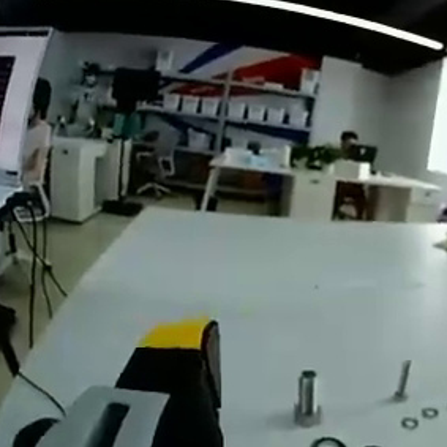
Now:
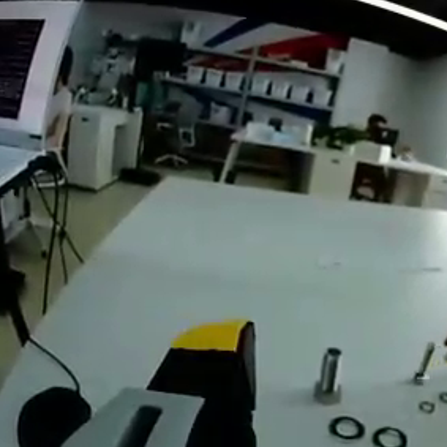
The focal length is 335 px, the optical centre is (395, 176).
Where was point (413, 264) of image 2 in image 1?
[395, 280]
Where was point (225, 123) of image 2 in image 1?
[203, 150]
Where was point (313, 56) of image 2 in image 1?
[287, 77]
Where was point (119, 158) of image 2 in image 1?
[100, 190]
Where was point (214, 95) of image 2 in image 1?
[191, 122]
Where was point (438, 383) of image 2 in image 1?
[420, 399]
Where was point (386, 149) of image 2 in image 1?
[364, 166]
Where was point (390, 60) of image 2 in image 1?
[364, 77]
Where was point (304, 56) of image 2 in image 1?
[278, 77]
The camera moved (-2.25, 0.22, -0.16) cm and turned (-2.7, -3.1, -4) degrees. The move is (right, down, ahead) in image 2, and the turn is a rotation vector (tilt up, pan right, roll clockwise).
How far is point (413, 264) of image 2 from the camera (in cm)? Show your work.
Same point in image 1: (395, 280)
Lens distortion: small
Without the rotation = (395, 280) rotated by (2.7, 3.1, 4) degrees = (406, 263)
Shift in x = 406 − 413 = -7 px, too small to triangulate
Depth ≈ 77.0 cm
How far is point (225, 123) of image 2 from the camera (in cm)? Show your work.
Same point in image 1: (203, 150)
Lens distortion: too large to triangulate
Depth ≈ 495.4 cm
